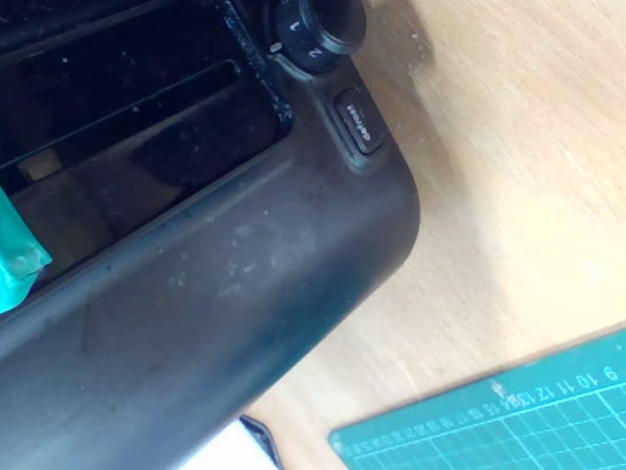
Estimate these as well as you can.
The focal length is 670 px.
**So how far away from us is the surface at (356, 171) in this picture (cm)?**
26.3 cm

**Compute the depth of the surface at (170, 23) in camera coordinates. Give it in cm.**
22.7 cm

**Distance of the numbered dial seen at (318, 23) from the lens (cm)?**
24.4 cm

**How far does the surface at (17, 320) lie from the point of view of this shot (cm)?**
17.2 cm

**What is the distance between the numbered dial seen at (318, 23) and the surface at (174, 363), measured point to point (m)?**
0.130 m

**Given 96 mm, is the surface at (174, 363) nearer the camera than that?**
nope

